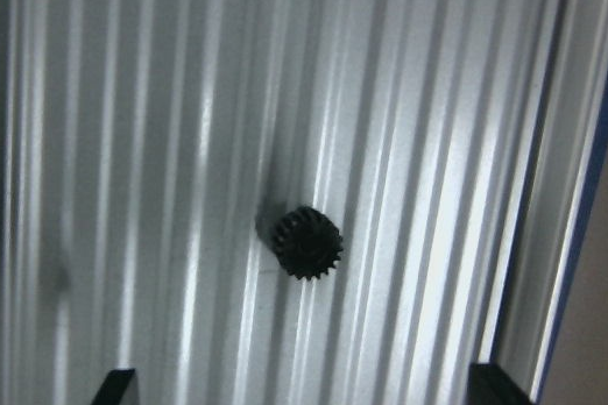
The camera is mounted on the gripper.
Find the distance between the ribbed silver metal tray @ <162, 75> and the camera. 16.5 centimetres
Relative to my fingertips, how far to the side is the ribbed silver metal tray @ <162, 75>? left 4.1 centimetres
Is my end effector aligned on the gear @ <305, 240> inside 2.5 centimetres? no
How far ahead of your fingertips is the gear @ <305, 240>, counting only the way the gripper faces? 1.4 centimetres
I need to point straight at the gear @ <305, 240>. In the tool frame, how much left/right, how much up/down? right 0.3 centimetres, up 3.8 centimetres
